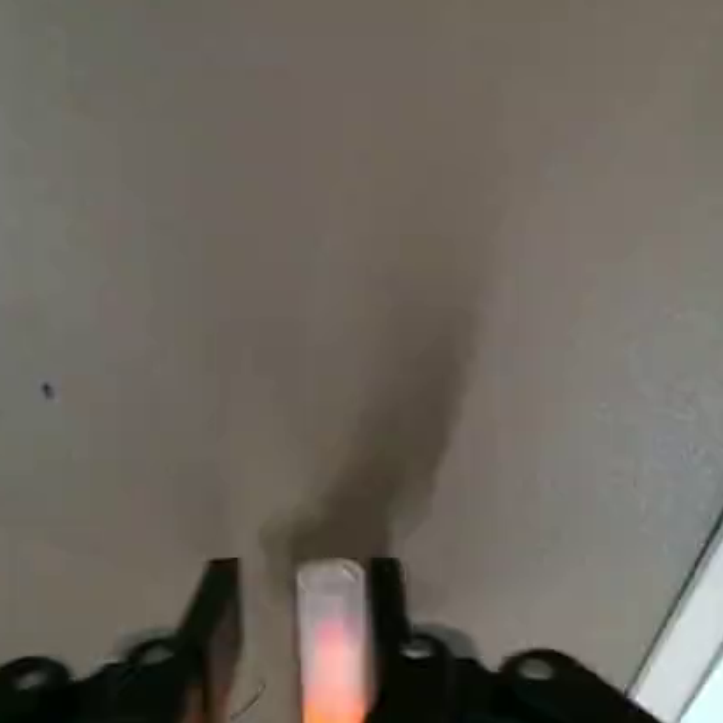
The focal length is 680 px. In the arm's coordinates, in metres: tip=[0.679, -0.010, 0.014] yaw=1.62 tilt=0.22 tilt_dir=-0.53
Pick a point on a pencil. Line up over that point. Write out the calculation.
Pencil: at (335, 665)
Where the gripper would land: (314, 565)
Gap right in the picture ≈ 0.005 m
Gap up in the picture ≈ -0.025 m
Picture right, in the arm's axes = (cos(yaw), sin(yaw)) = (cos(1.62), sin(1.62)) = (-0.049, 0.999)
Picture up, in the arm's axes = (-sin(yaw), cos(yaw)) = (-0.999, -0.049)
Move = gap right × picture right + gap up × picture up = 0.005 × (-0.049, 0.999) + (-0.025) × (-0.999, -0.049) = (0.025, 0.006) m
Goal = tip + move = (0.679, -0.010) + (0.025, 0.006) = (0.704, -0.004) m
Distance to move = √(0.025² + 0.006²) = 0.026 m
Lined up before moving (within 0.02 m)? 0.026 ≥ 0.02, so no
